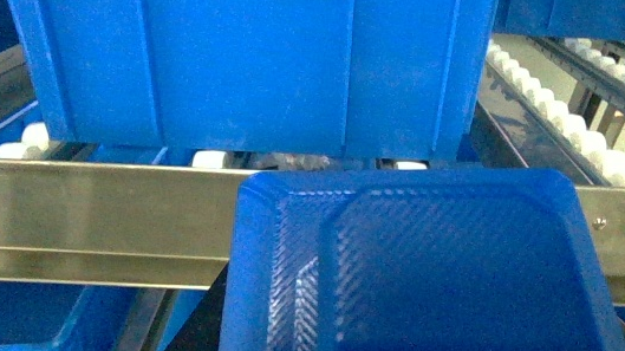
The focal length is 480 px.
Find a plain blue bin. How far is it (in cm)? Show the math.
Pixel: (190, 24)
Edge pixels: (14, 14), (487, 38)
Apparent span = √((487 - 14)² + (38 - 14)²) = 474 px
Physical span ≈ 30.1 cm
Depth = focal length · physical span / apparent span = 480 · 30.1 / 474 = 30.5 cm
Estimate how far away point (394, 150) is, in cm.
34.7
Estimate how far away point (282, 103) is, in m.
0.329
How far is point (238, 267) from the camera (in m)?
0.071
